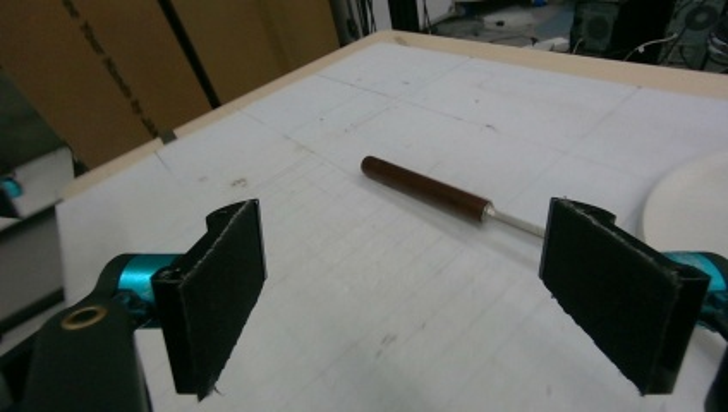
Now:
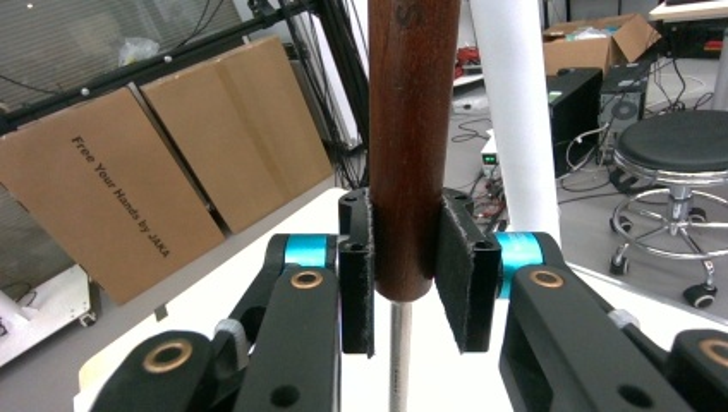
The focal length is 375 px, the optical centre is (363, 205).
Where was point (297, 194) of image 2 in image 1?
hidden
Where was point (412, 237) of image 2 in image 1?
moved
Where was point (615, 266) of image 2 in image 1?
hidden
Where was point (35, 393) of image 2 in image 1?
[17, 269]
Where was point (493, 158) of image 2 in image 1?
hidden
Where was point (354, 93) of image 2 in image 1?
out of view
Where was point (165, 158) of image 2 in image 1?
[163, 30]
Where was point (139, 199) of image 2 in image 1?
[132, 74]
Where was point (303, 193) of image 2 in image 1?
hidden
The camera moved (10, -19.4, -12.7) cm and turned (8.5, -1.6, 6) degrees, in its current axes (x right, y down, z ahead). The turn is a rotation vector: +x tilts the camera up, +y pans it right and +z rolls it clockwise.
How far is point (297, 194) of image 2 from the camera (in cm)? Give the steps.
Same point in image 1: hidden, so can't triangulate
Depth by eye ≈ 233.4 cm
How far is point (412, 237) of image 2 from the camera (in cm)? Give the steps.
Same point in image 1: it moved, so can't triangulate
Depth by eye ≈ 9.5 cm
